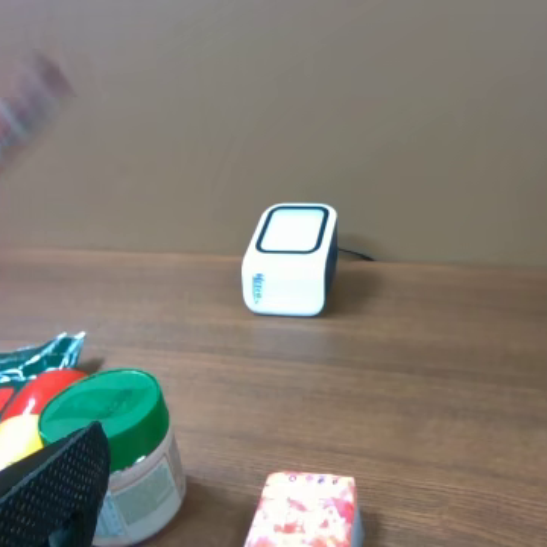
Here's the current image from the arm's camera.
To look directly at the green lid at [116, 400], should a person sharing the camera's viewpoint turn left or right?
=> left
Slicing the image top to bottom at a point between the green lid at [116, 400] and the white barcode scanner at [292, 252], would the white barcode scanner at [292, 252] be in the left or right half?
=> right
